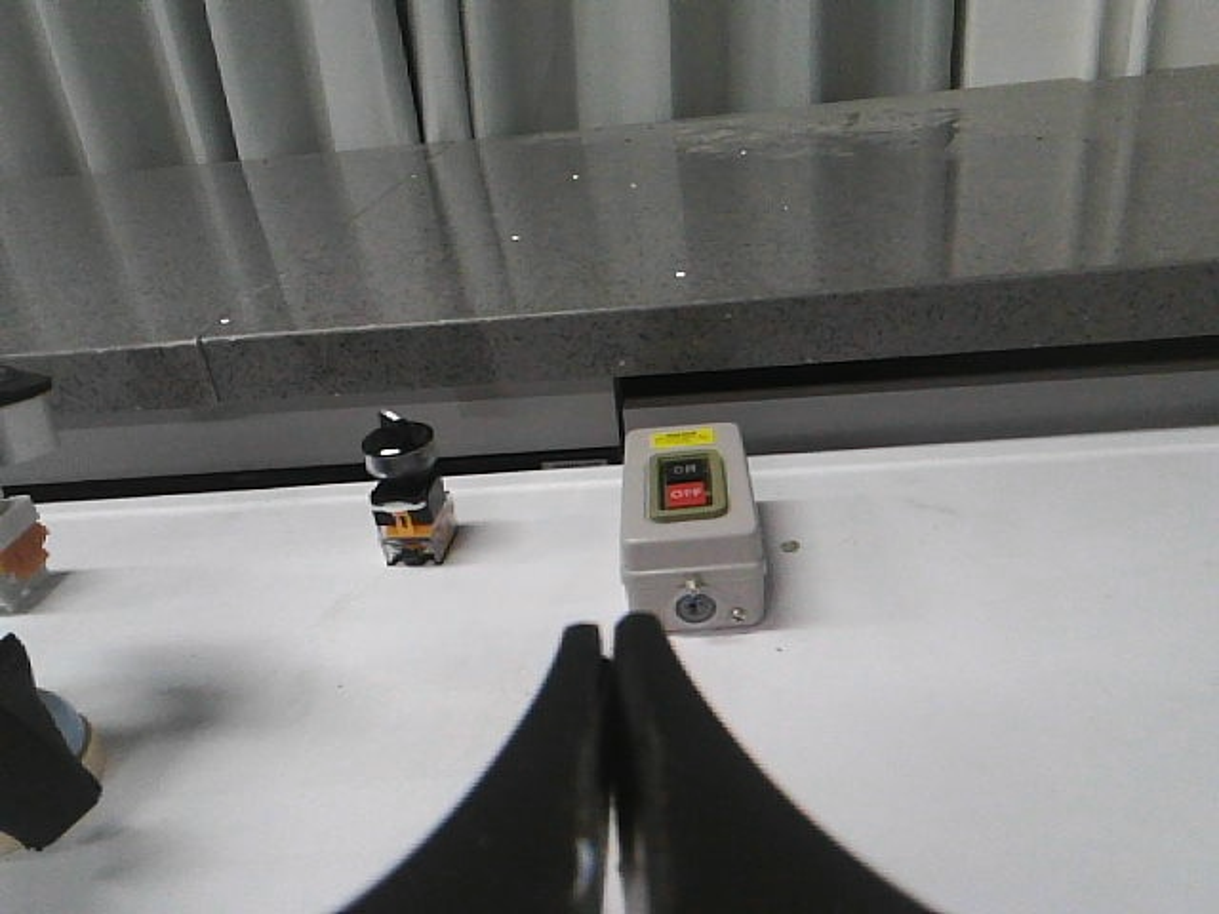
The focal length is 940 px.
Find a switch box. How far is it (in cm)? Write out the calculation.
Position in the image: (690, 528)
Opposite edges: (619, 534), (762, 523)
Apparent size = √((762 − 619)² + (534 − 523)²) = 143 px
Actual size ≈ 5.8 cm
Distance = focal length × actual size / apparent size = 940 × 5.8 / 143 = 38.1 cm
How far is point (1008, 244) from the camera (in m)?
0.509
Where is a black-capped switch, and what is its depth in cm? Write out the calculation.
Position in the image: (410, 488)
Opposite edges: (389, 411), (425, 561)
Apparent size = √((425 − 389)² + (561 − 411)²) = 154 px
Actual size ≈ 7.6 cm
Distance = focal length × actual size / apparent size = 940 × 7.6 / 154 = 46.4 cm
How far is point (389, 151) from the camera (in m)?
1.025
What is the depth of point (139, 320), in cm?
55.6
